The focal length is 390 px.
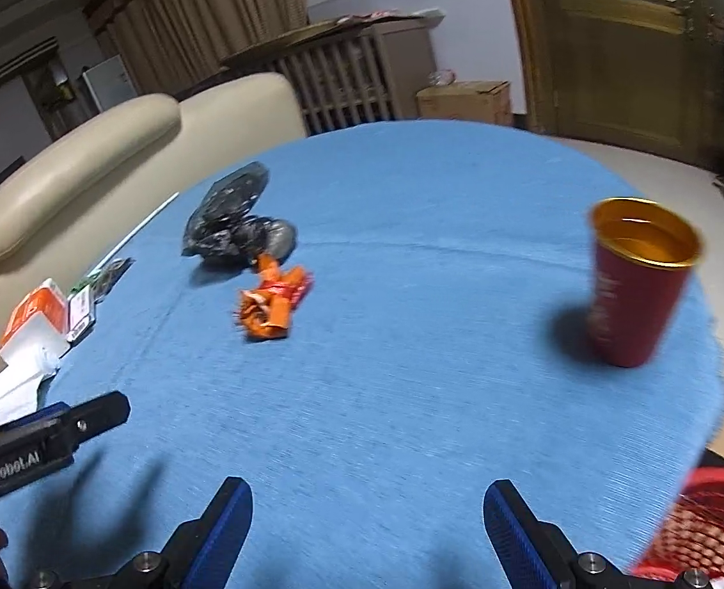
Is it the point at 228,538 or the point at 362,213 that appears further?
the point at 362,213

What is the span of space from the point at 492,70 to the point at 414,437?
2.525 metres

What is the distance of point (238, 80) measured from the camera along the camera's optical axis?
891 millimetres

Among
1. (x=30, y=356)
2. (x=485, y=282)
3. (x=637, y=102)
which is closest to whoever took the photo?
(x=485, y=282)

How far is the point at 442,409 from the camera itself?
0.209 meters

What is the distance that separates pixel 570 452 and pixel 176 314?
0.360 m

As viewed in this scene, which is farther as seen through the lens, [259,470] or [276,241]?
[276,241]

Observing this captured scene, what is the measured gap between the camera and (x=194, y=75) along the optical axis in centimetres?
301.2

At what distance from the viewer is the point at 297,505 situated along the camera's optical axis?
0.600 feet

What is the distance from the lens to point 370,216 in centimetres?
40.9

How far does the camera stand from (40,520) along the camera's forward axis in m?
0.205

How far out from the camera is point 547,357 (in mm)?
218

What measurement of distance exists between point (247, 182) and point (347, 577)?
357mm

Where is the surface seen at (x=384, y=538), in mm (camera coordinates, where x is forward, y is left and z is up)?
(159, -11, -113)

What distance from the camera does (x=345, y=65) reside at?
6.153ft

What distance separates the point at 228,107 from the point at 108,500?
86.4cm

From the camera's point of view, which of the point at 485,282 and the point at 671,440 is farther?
the point at 485,282

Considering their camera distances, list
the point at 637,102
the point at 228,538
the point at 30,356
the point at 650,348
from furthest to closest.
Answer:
the point at 637,102 > the point at 30,356 > the point at 650,348 > the point at 228,538

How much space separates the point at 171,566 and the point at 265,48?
2450 millimetres

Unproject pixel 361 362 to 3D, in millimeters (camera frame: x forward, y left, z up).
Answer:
(252, 0, -44)

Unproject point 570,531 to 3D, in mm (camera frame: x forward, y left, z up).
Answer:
(136, -97, -102)

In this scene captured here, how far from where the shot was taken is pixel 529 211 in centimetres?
35.2

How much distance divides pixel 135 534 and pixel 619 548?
27.7cm
